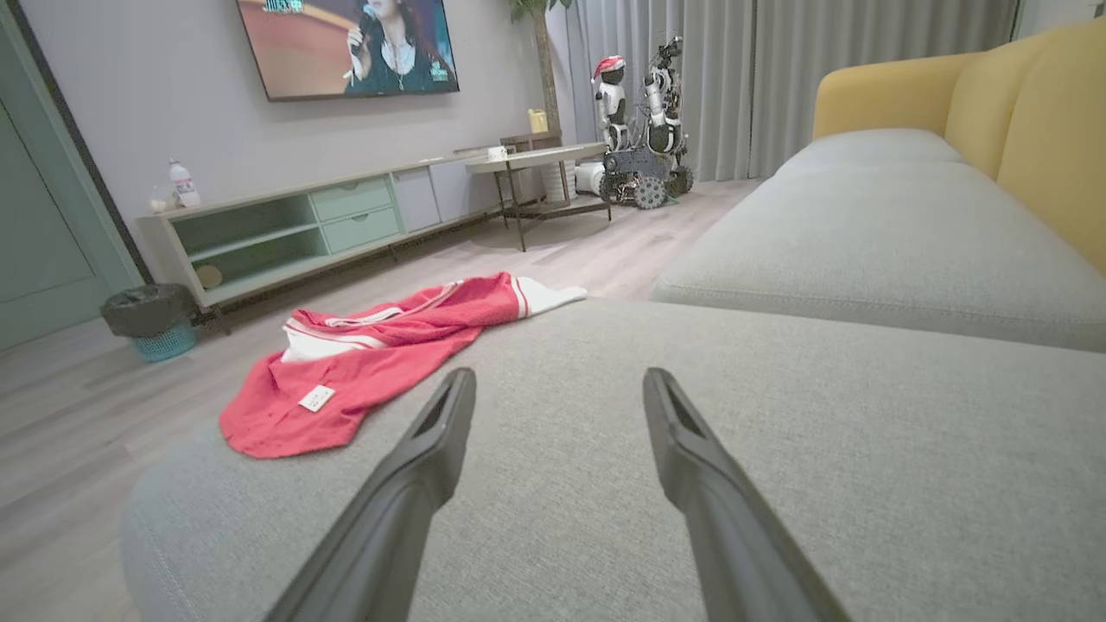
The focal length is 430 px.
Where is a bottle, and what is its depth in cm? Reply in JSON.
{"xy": [178, 174], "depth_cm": 164.2}
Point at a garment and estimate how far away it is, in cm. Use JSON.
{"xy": [366, 355], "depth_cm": 41.8}
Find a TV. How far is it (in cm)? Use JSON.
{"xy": [340, 48], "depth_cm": 211.1}
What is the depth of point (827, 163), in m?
1.35
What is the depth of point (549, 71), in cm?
320.3
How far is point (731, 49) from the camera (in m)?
3.07
